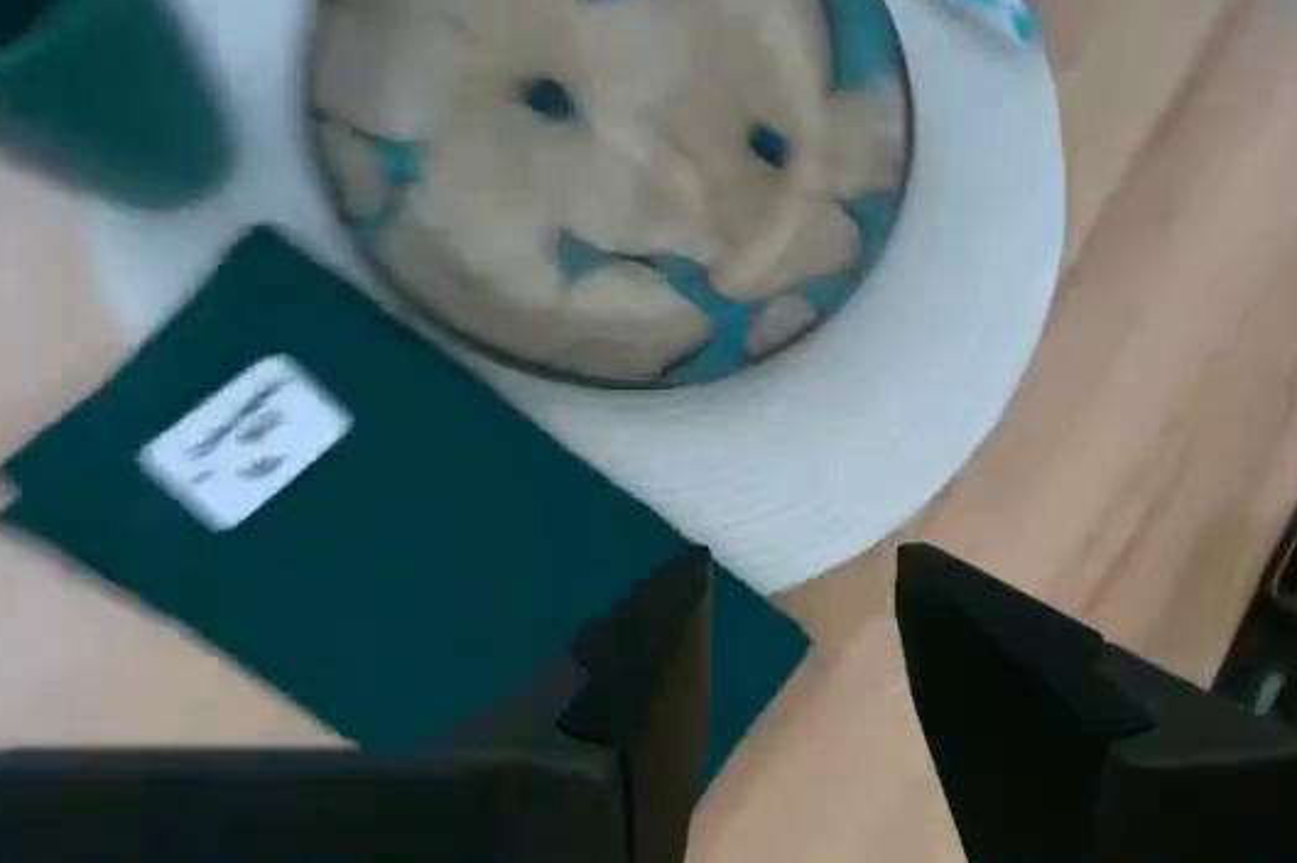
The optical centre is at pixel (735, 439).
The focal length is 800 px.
Please provide the camera-relative position of the white label as an (x, y, z) triple in inches, using the convention x right, y down, z forward.
Answer:
-6.4, 0.0, 10.2
